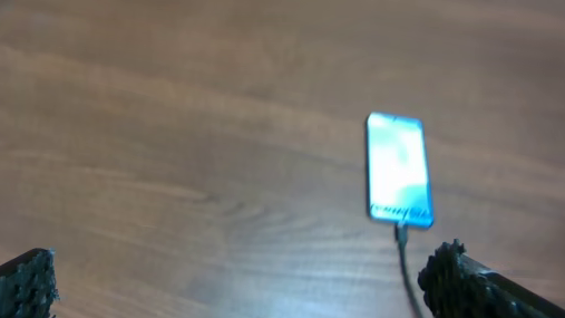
Q: lateral offset of the phone from the end effector's fingertips.

21.7 centimetres to the right, roughly.

Report the depth value at the phone.

The camera is 46.3 centimetres from the phone.

